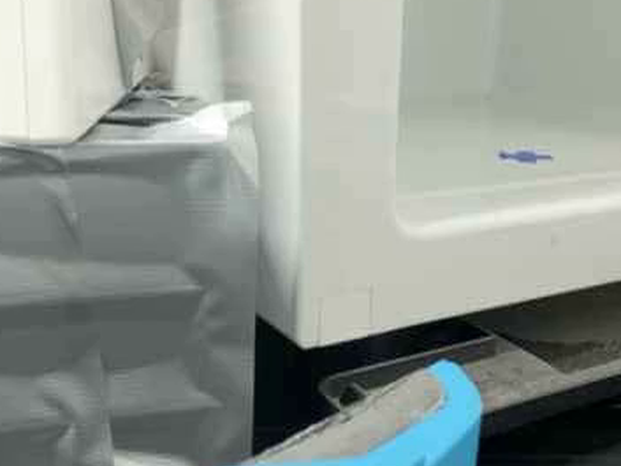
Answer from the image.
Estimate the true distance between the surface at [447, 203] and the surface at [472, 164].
That's roughly 80 mm.
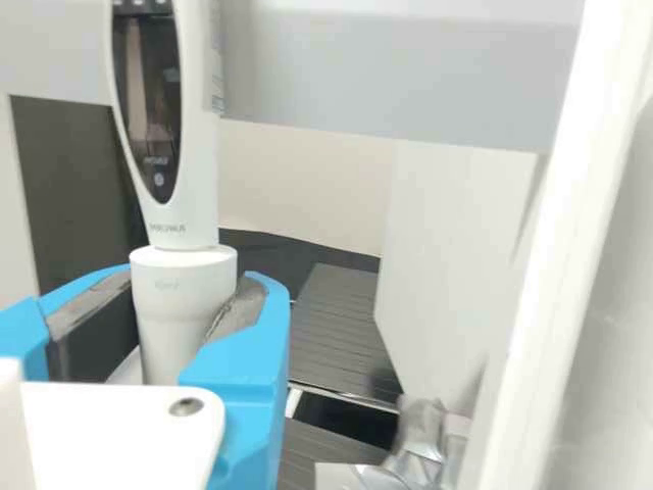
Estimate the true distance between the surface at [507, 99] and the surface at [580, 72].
That's roughly 20 mm.
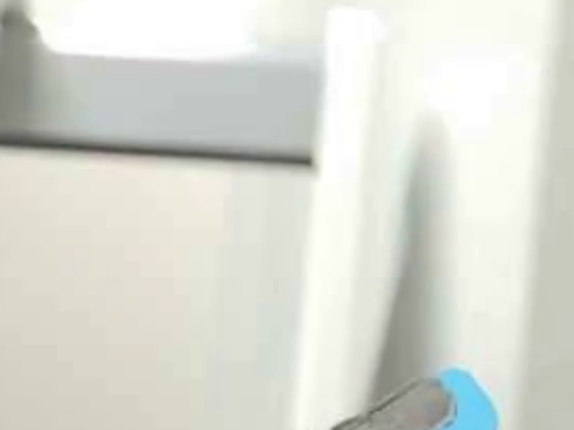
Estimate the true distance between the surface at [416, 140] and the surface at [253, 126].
That's roughly 74 mm.
